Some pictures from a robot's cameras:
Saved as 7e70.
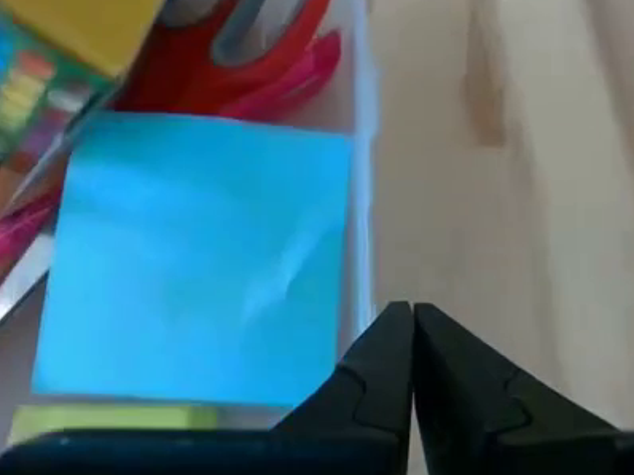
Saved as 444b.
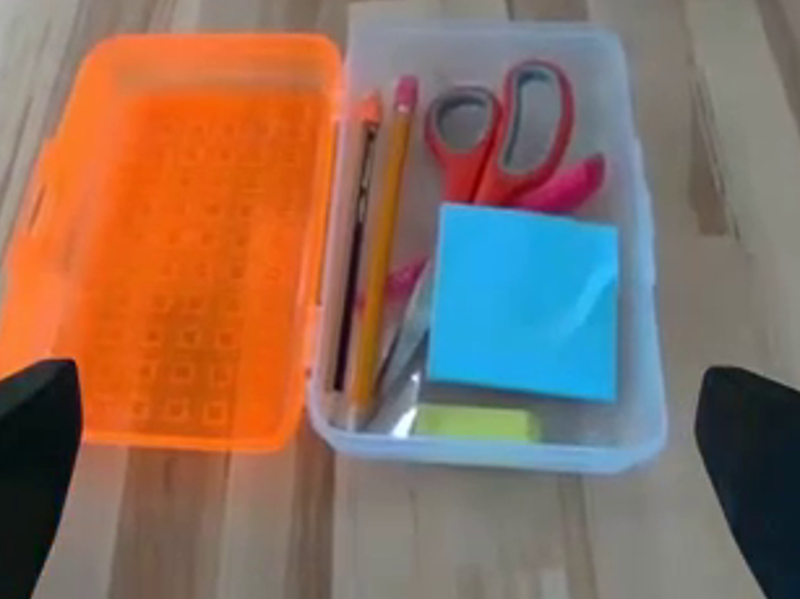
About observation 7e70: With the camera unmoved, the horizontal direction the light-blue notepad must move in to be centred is right.
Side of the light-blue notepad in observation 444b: right.
